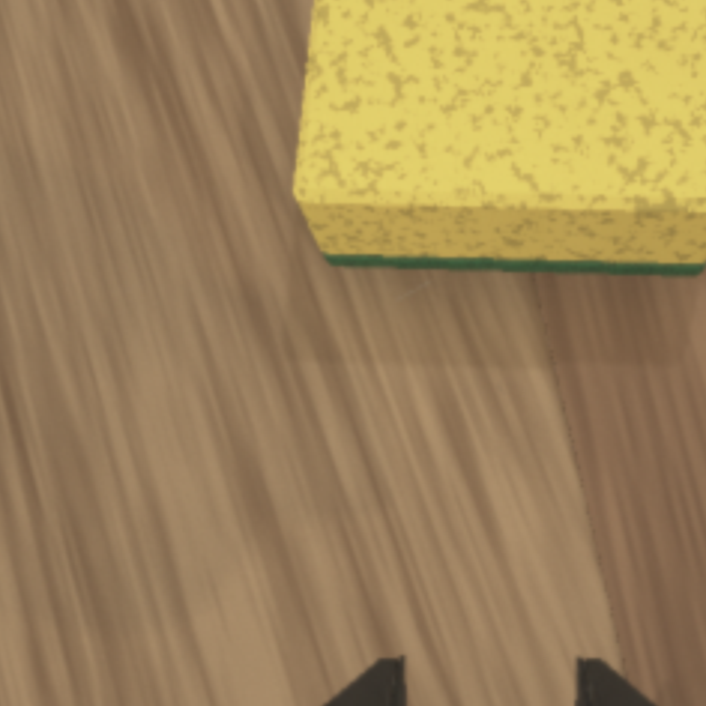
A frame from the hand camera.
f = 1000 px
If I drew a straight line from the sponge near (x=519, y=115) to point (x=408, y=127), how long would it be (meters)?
About 0.022 m

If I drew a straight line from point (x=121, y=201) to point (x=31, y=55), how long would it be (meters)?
About 0.049 m

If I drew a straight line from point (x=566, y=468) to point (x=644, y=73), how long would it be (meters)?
About 0.082 m

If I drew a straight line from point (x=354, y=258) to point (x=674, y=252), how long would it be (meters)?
About 0.070 m

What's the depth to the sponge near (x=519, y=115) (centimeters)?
About 20.1 cm

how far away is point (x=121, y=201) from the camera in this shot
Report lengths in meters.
About 0.251 m

